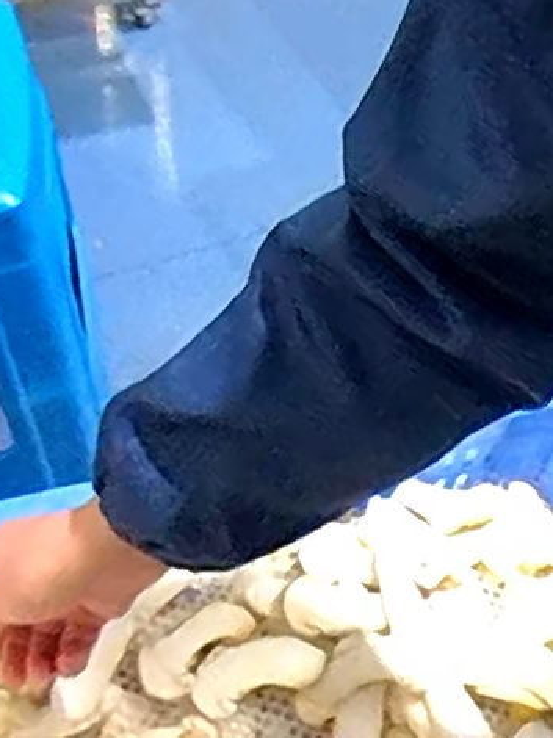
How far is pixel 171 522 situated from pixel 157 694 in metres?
0.17

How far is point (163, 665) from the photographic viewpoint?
53.7 centimetres

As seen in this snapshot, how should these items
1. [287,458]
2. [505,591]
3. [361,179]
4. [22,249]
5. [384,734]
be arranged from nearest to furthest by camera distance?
1. [361,179]
2. [287,458]
3. [384,734]
4. [505,591]
5. [22,249]

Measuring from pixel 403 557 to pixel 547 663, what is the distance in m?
0.10

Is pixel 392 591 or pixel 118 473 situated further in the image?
pixel 392 591

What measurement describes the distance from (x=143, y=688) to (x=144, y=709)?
0.01 meters

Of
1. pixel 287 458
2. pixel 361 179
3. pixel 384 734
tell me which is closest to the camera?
pixel 361 179

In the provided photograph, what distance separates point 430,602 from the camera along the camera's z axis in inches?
22.27

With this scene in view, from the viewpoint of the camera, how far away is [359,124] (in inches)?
12.85

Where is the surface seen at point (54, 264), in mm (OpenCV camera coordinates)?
(-212, -101, 878)

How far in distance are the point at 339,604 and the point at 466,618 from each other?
0.08 m

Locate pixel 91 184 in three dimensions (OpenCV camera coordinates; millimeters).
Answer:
(-329, -329, 1624)

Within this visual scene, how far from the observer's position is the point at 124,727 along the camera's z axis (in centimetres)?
51.8

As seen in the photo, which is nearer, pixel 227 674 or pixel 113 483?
pixel 113 483

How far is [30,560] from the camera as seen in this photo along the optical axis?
1.439 feet

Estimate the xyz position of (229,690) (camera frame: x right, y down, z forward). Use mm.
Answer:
(-26, 176, 527)

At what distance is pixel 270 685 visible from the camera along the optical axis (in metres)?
0.54

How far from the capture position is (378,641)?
1.785ft

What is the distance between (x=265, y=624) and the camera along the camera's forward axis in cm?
55.2

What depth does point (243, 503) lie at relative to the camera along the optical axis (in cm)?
39.1

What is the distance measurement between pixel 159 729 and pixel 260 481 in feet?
0.67

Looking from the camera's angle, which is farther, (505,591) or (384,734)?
(505,591)

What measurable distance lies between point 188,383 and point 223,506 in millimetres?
54
